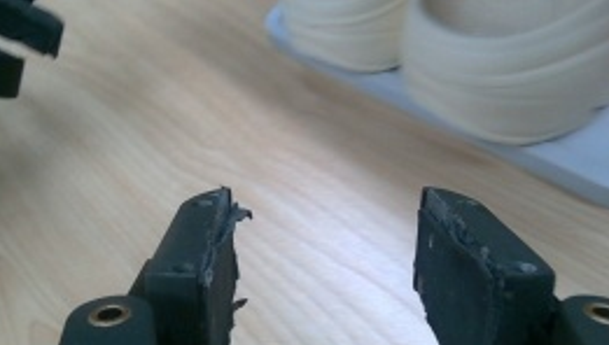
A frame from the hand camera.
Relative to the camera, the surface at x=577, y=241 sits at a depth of 7.9 inches.
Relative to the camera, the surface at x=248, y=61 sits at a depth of 12.9 inches.
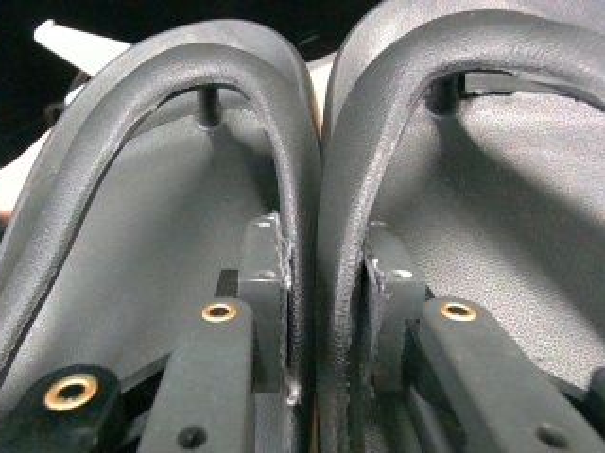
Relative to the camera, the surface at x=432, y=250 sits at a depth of 4.5 inches.
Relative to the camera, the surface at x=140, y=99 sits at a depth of 4.0 inches.
